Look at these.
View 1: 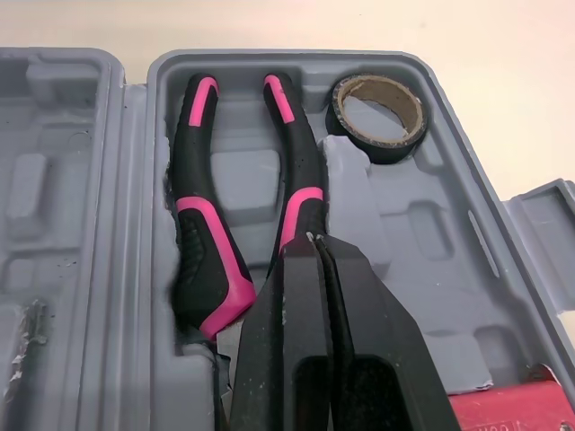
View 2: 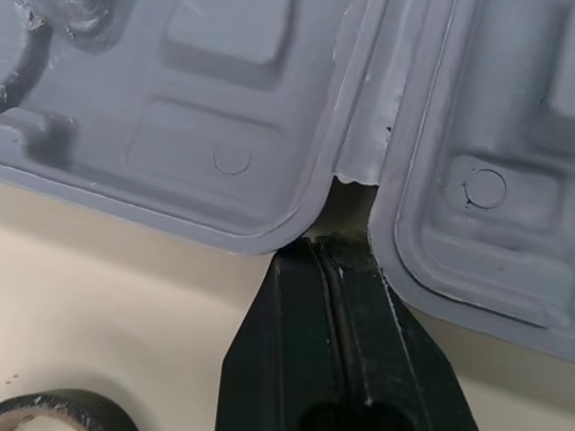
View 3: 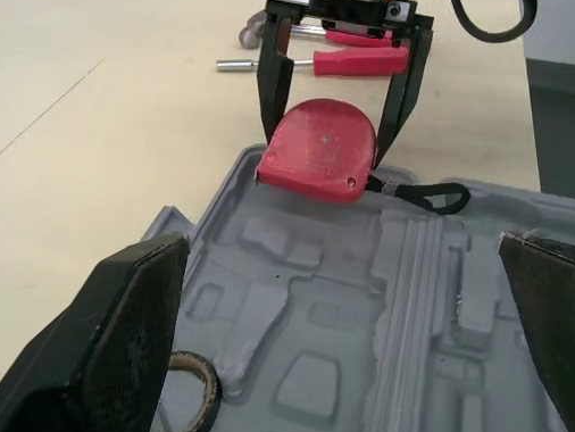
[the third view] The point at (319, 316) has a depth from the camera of 228 mm.
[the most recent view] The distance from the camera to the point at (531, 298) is 87 mm.
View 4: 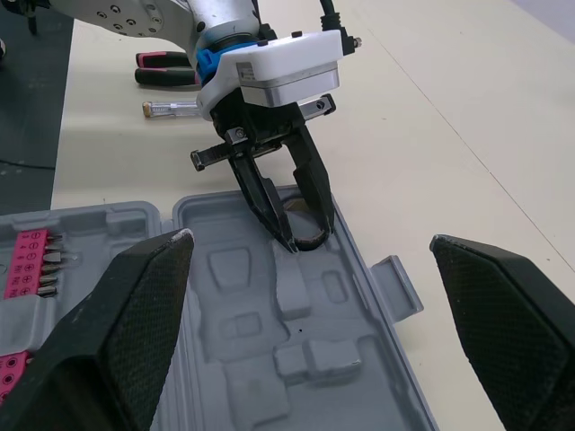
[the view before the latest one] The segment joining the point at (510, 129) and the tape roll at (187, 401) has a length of 287 mm.
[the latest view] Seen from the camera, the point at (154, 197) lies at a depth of 269 mm.
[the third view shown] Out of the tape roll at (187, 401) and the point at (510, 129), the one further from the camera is the point at (510, 129).
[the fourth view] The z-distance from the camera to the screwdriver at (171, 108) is 326 mm.
